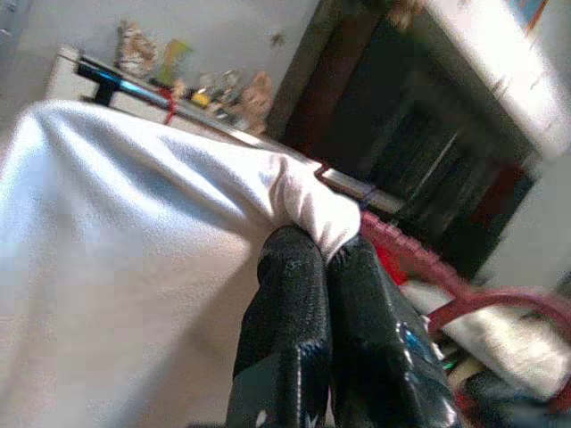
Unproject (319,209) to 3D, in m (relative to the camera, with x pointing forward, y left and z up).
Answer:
(0.083, -0.007, 0.001)

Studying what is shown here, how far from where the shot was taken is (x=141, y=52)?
3.362 feet

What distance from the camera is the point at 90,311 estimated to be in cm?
10.3

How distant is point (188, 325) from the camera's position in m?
0.100

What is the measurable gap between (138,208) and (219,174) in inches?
1.01

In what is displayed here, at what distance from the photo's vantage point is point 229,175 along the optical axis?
0.094 m

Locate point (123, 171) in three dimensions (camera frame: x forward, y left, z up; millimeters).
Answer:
(99, 45, 12)

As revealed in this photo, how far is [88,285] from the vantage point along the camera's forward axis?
0.338ft

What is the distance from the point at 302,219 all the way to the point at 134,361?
0.213ft

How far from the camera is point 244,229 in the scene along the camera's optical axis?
0.323 feet

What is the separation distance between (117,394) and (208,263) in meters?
0.047

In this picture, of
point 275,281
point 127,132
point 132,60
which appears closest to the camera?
point 275,281

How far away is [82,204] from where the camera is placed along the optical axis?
0.100 meters

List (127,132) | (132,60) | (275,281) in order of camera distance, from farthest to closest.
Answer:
(132,60)
(127,132)
(275,281)

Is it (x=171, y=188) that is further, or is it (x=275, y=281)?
(x=171, y=188)

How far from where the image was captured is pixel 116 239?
102mm

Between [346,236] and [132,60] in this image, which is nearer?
[346,236]

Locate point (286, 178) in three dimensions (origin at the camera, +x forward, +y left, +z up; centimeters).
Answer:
(8.9, 0.0, 0.9)

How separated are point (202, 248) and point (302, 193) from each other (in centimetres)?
3.5

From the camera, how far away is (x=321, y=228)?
0.080m

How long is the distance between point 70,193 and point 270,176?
57 millimetres

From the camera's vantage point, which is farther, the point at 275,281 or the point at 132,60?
the point at 132,60

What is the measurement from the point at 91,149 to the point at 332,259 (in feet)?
0.237
